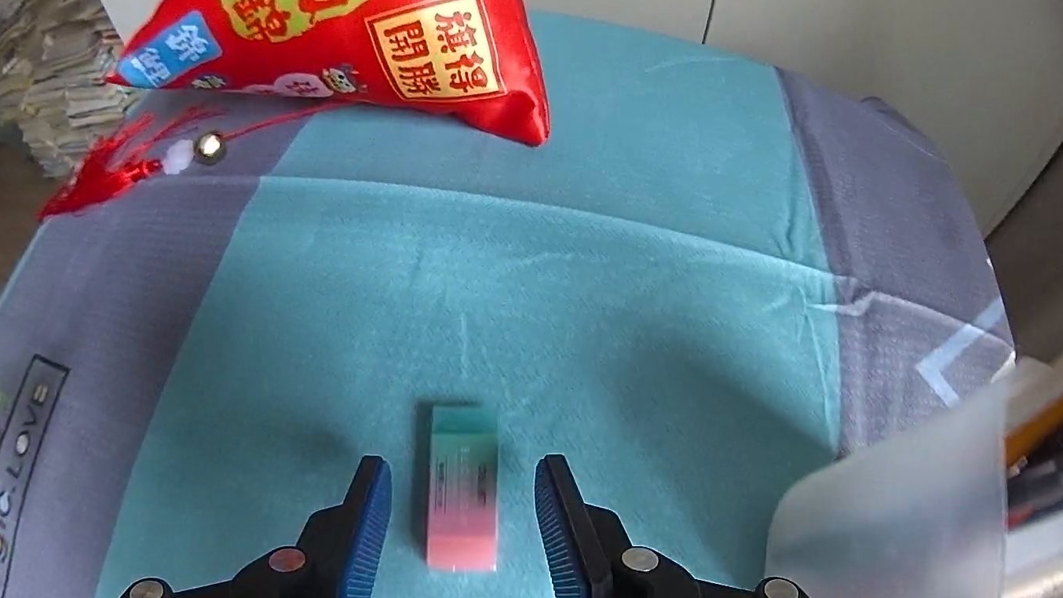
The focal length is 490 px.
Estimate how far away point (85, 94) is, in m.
0.710
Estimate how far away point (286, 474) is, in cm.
14.6
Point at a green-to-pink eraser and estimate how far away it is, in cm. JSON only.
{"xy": [462, 486], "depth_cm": 13.1}
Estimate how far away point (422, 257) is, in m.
0.175
